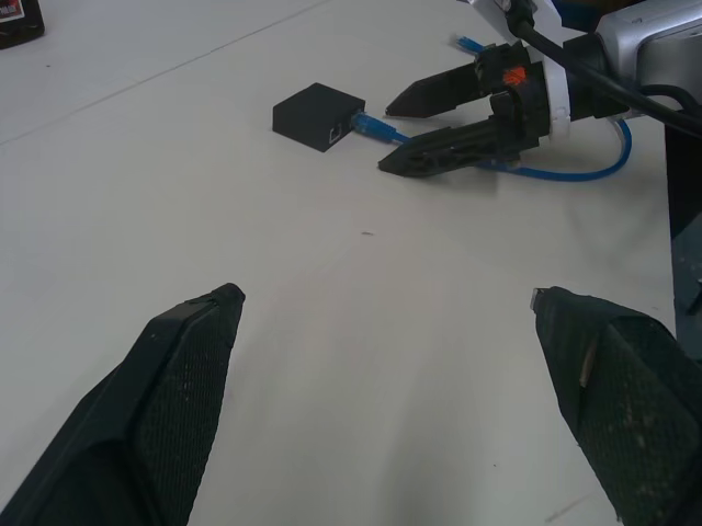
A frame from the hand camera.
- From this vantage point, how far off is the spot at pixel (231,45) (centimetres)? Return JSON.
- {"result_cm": 38.9}
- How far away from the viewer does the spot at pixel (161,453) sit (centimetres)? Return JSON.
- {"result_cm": 6.2}
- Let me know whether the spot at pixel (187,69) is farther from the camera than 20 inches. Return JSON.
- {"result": false}
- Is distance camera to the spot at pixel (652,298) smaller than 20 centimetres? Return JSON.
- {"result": false}
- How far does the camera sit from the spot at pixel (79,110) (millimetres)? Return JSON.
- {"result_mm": 292}
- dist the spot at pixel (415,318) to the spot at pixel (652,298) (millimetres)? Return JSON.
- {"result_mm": 145}
